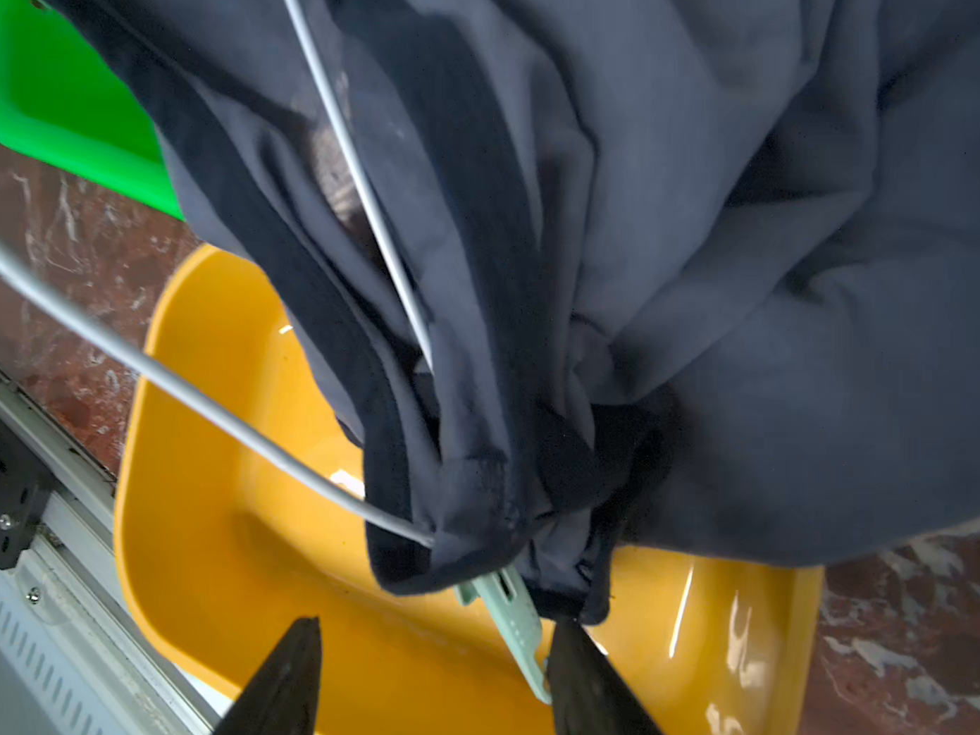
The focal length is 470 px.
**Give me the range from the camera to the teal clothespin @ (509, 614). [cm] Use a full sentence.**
The teal clothespin @ (509, 614) lies at roughly 14.9 centimetres from the camera.

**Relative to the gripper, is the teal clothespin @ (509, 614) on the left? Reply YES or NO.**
NO

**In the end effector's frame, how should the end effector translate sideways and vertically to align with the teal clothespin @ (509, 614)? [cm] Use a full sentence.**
Aligning the claw with the teal clothespin @ (509, 614) in the gripper frame takes 2.3 centimetres right and 4.3 centimetres down.

